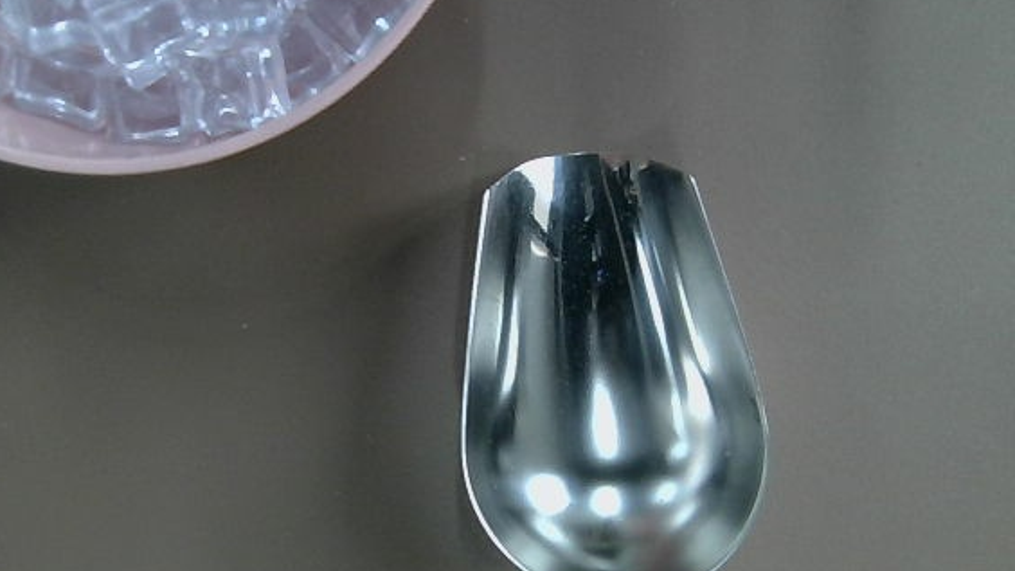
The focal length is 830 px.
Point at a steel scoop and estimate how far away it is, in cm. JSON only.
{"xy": [612, 404], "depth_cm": 28.2}
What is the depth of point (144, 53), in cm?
22.7
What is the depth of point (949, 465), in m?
0.305
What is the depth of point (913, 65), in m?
0.288
